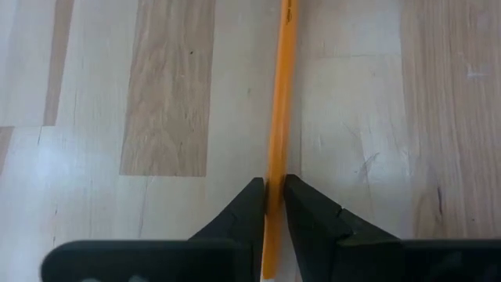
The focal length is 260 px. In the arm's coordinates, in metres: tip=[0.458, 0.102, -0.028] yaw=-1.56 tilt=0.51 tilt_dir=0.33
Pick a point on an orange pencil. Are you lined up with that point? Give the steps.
Orange pencil: at (284, 73)
Spot straight below the gripper: (276, 186)
Gap right in the picture ≈ 0.004 m
Gap up in the picture ≈ 0.044 m
Picture right, in the arm's axes = (cos(yaw), sin(yaw)) = (cos(-1.56), sin(-1.56)) = (0.011, -1.000)
Picture up, in the arm's axes = (-sin(yaw), cos(yaw)) = (1.000, 0.011)
Move = gap right × picture right + gap up × picture up = 0.004 × (0.011, -1.000) + 0.044 × (1.000, 0.011) = (0.044, -0.004) m
Target = tip + move = (0.458, 0.102) + (0.044, -0.004) = (0.502, 0.098) m
Length of the move = √(0.044² + (-0.004)²) = 0.044 m
Lined up (within 0.02 m)? 0.044 ≥ 0.02, so no
